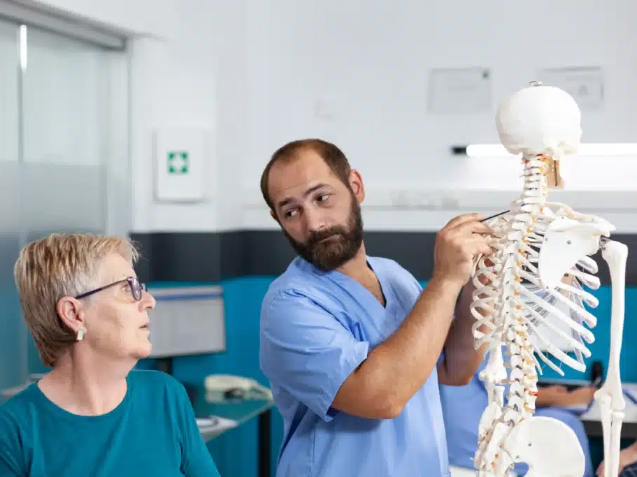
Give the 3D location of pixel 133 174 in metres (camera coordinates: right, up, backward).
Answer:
(-0.79, 0.27, -3.62)

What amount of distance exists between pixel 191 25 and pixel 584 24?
1678 mm

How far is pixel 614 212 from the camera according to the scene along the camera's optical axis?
11.9 feet

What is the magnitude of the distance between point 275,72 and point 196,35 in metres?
0.50

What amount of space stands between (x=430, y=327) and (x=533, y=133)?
1.17 feet

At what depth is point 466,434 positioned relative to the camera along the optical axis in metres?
2.69

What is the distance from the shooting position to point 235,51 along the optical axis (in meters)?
3.91

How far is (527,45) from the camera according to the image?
12.2 feet

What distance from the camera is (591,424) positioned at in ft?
10.3

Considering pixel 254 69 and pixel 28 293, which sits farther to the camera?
pixel 254 69

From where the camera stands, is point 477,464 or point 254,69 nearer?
point 477,464

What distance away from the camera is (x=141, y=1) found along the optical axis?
3.41m

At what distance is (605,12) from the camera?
3656 millimetres

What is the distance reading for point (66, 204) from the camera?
3287 mm

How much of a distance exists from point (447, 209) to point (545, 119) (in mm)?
2417

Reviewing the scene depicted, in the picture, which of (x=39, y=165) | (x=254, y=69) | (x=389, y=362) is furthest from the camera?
(x=254, y=69)

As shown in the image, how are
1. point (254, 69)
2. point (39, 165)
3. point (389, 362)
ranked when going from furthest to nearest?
point (254, 69) > point (39, 165) > point (389, 362)

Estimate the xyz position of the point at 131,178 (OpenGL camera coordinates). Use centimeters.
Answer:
(-80, 26, -362)

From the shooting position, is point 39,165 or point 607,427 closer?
point 607,427

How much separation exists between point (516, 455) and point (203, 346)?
89.2 inches

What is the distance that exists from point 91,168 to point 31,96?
486 millimetres

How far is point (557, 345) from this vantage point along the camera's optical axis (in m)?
3.19

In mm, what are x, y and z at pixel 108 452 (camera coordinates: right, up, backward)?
(-355, -363, -1440)
